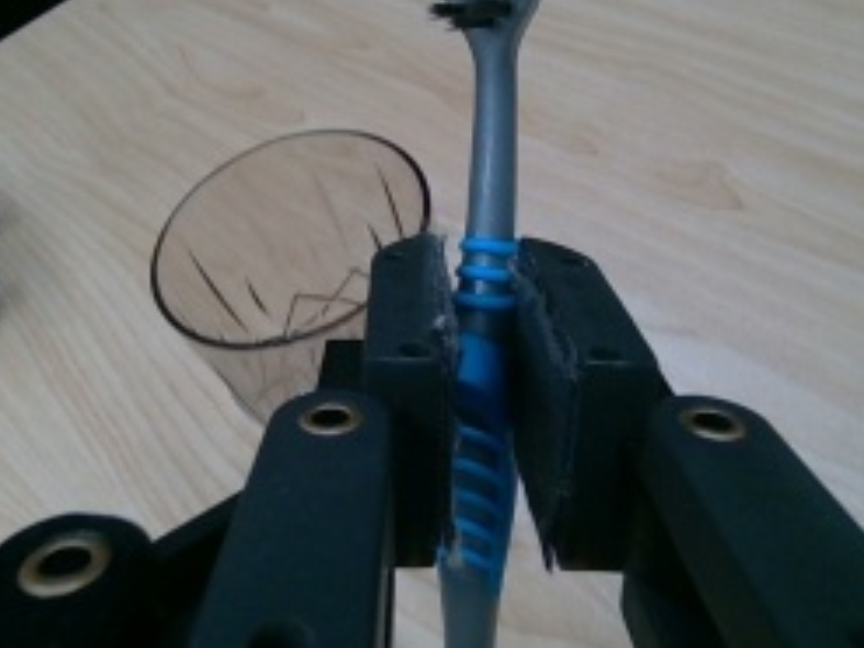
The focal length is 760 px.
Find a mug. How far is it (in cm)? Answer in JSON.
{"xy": [278, 278], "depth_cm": 24.6}
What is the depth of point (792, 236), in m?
0.28
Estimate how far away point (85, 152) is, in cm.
43.2
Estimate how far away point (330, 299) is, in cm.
25.9
